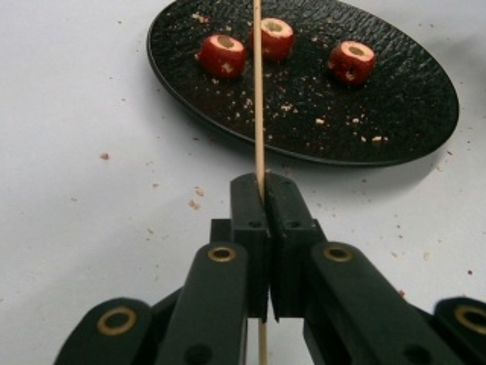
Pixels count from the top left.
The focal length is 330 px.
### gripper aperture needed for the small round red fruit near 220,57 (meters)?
0.029

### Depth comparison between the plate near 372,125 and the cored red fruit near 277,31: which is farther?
cored red fruit

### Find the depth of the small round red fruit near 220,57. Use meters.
0.200

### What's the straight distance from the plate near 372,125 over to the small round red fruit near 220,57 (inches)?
4.0

